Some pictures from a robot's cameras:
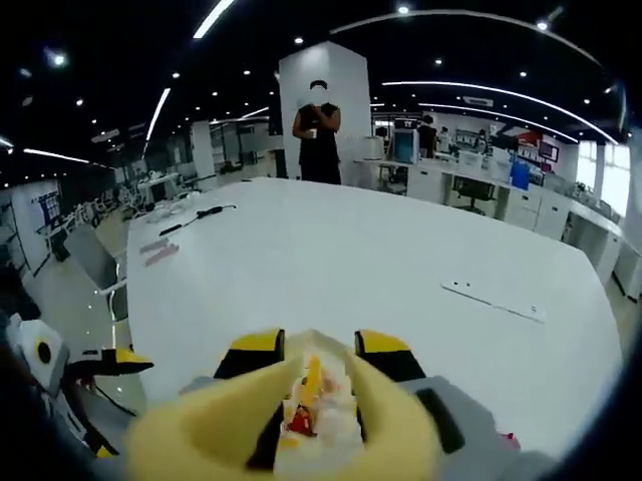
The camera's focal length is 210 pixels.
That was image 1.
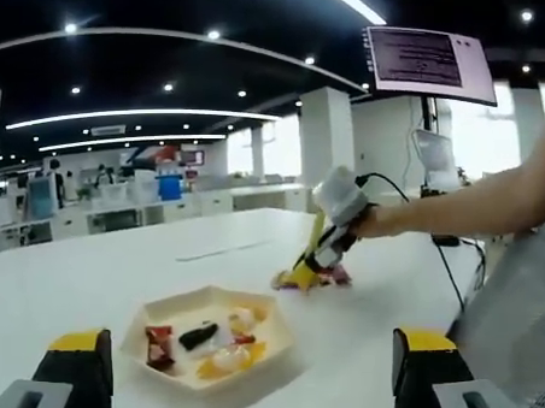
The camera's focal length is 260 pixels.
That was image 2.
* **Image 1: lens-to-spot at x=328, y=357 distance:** 0.28 meters
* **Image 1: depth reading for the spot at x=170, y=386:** 0.22 meters
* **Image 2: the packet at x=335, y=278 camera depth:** 0.46 meters
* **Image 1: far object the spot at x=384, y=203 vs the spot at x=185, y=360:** the spot at x=384, y=203
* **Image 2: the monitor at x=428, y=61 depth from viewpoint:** 0.78 meters
